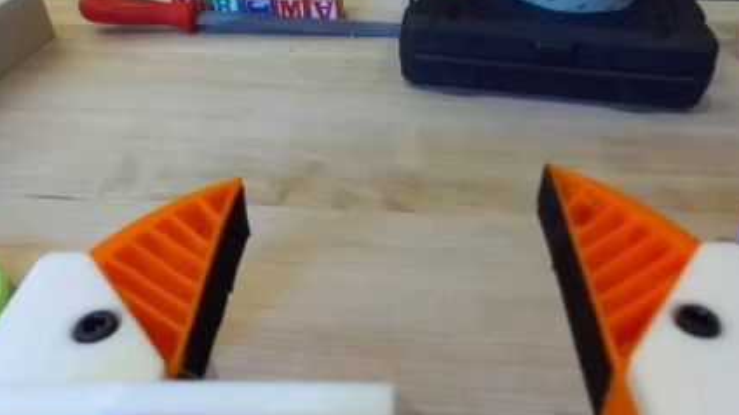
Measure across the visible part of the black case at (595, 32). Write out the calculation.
Actual size ≈ 22.5 cm
Edge pixels: (405, 15), (717, 43)
Apparent size = √((717 - 405)² + (43 - 15)²) = 313 px
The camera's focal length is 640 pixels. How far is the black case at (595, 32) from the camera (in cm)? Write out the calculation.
Distance = focal length × actual size / apparent size = 640 × 22.5 / 313 = 46.0 cm
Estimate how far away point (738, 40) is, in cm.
57.4
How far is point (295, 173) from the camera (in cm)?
43.5
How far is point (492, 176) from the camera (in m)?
0.432
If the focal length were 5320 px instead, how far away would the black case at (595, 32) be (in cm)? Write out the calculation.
Distance = focal length × actual size / apparent size = 5320 × 22.5 / 313 = 382.4 cm
